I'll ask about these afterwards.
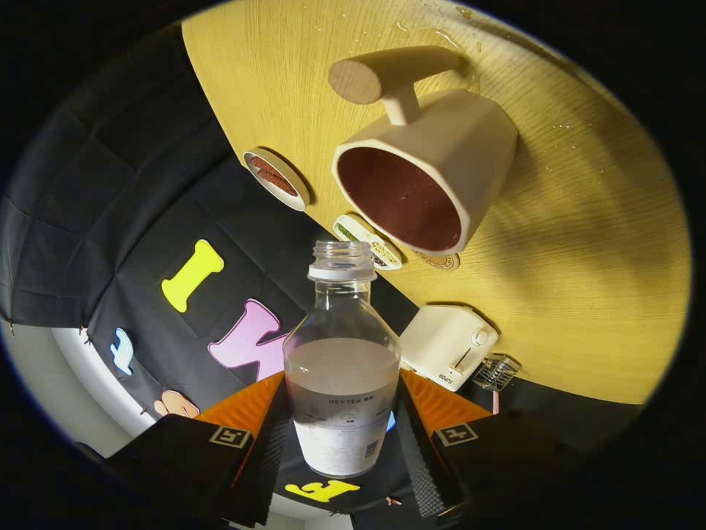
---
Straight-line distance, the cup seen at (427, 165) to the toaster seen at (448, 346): 0.373 m.
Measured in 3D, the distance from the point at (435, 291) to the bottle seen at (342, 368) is 0.428 m.
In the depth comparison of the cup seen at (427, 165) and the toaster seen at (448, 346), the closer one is the cup.
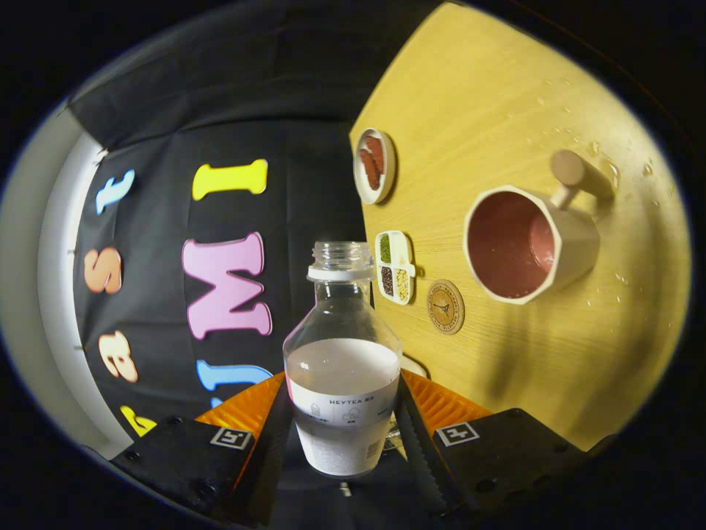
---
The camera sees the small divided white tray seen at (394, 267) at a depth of 0.508 m.
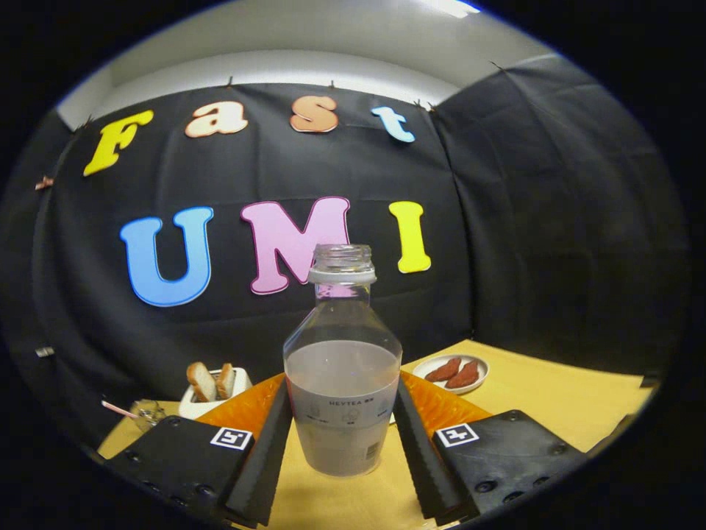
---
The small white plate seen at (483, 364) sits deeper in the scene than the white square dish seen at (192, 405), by 0.257 m.
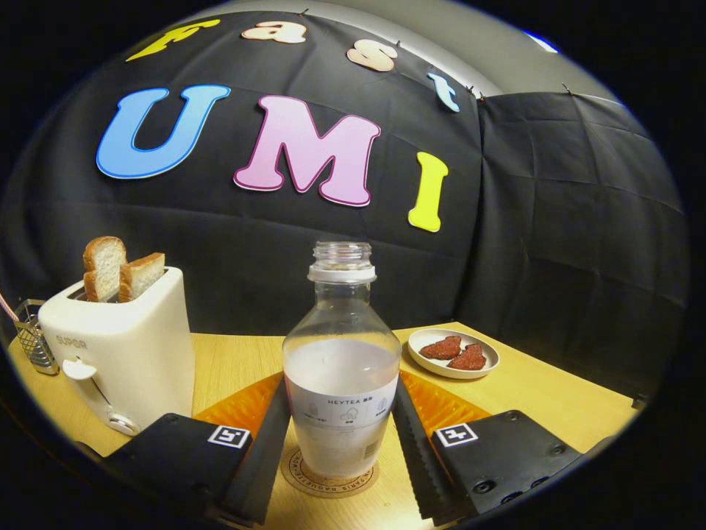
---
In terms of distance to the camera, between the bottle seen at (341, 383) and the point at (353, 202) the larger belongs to the point at (353, 202).
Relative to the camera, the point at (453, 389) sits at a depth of 0.313 m.
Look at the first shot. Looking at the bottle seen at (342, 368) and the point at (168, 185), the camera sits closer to the bottle seen at (342, 368).
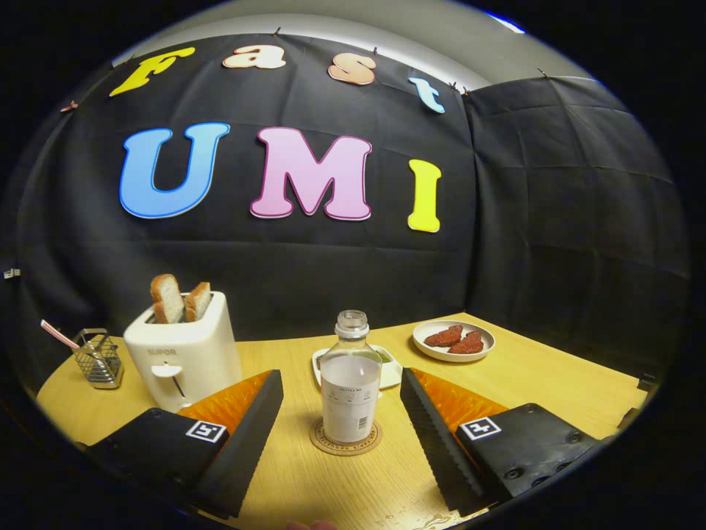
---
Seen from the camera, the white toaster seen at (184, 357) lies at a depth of 0.176 m.
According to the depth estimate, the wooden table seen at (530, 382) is 0.300 m from the camera.
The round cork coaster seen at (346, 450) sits 0.187 m from the camera.
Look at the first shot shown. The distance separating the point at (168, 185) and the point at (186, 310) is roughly 0.570 m.
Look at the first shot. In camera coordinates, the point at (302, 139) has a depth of 0.315 m.
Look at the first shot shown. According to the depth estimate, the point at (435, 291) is 0.484 m from the camera.
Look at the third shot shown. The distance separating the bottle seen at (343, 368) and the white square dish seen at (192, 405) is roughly 0.346 m.
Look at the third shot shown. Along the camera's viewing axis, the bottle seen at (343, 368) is 0.094 m out.
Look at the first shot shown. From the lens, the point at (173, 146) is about 0.597 m away.
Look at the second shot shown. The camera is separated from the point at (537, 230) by 0.170 m.
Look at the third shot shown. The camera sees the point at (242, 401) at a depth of 0.091 m.
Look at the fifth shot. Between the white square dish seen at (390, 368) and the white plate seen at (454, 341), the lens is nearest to the white square dish.
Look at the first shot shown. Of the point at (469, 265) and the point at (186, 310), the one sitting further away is the point at (186, 310).
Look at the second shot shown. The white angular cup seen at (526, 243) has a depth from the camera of 0.177 m.
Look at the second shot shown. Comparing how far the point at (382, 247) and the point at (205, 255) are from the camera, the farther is the point at (205, 255).
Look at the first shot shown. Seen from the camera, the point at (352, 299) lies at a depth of 0.111 m.
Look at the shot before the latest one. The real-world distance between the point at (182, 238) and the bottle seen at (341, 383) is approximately 0.443 m.
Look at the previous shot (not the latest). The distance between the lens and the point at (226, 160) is 0.393 m.
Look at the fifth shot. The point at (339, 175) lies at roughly 0.625 m from the camera.
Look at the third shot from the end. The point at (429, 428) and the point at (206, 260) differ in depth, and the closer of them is the point at (429, 428).
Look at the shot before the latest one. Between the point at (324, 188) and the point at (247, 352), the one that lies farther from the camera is the point at (324, 188).
